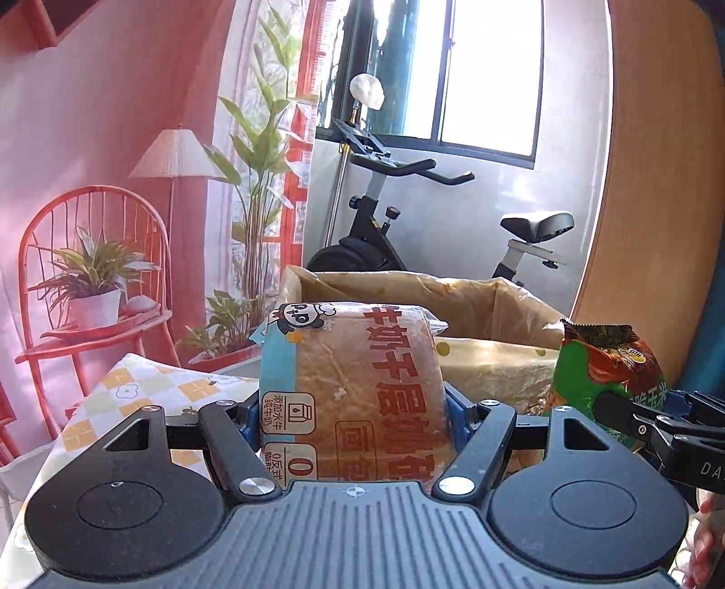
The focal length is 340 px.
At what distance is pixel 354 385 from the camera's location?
0.401 feet

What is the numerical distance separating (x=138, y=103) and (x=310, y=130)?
56.3 cm

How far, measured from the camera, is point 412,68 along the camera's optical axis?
139.6cm

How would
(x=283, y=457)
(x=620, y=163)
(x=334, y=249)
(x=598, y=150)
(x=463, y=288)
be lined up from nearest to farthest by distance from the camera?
(x=283, y=457), (x=463, y=288), (x=620, y=163), (x=598, y=150), (x=334, y=249)

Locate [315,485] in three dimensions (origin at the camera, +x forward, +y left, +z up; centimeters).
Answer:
(6.0, 0.8, -3.5)

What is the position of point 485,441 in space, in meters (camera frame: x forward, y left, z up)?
(0.077, -0.033, -0.034)

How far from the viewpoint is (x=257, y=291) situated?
103.0 centimetres

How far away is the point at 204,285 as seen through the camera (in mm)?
868

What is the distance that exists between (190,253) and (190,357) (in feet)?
0.993

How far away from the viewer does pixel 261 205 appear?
93.6 cm

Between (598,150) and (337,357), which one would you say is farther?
(598,150)

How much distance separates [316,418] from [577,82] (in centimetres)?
141.8

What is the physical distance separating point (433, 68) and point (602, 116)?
2.775ft

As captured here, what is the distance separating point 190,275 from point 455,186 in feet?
3.357

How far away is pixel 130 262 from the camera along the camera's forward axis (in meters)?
0.664

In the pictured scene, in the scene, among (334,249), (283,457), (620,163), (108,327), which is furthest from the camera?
(334,249)

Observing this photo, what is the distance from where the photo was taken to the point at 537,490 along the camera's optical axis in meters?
0.053

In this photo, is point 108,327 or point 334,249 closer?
point 108,327

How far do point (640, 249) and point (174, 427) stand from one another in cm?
74.3

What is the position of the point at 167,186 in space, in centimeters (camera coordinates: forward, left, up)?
(68.0, 44.5, 28.6)

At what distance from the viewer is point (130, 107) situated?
1.702 feet

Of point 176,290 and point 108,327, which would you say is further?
point 176,290

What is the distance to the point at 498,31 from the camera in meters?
1.034
